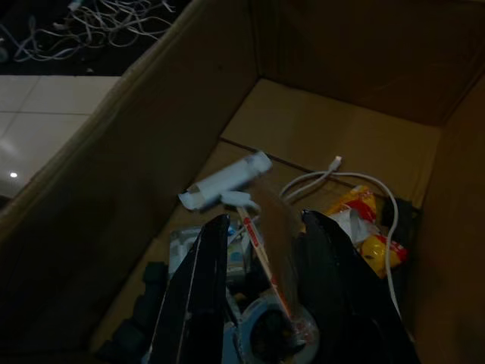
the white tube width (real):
2.9 centimetres.
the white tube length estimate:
12.1 centimetres.
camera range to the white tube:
37.9 centimetres.
